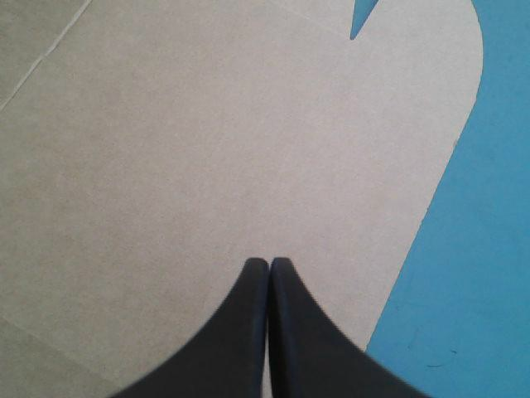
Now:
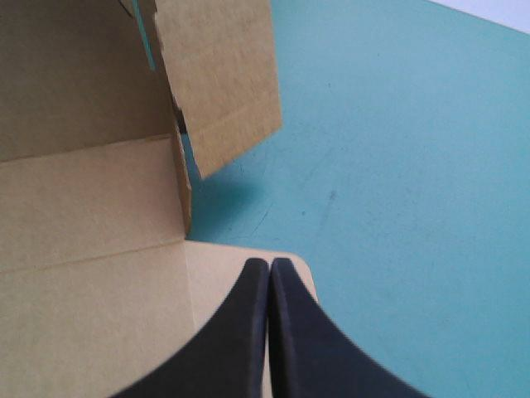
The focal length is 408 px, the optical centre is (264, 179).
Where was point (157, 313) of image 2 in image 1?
[197, 162]
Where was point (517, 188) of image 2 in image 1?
out of view
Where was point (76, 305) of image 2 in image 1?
[103, 148]
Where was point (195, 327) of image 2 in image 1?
[242, 180]
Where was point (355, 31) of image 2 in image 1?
out of view
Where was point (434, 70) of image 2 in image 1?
out of view
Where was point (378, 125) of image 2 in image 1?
out of view
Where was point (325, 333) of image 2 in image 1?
on the gripper
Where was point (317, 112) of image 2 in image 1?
out of view
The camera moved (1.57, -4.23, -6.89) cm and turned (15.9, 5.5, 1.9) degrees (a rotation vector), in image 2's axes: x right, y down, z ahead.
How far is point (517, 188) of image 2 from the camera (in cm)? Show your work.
Match in image 1: out of view, so can't triangulate
Depth by eye ≈ 44.3 cm
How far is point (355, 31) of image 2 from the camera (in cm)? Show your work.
Match in image 1: out of view, so can't triangulate
Depth by eye ≈ 53.3 cm
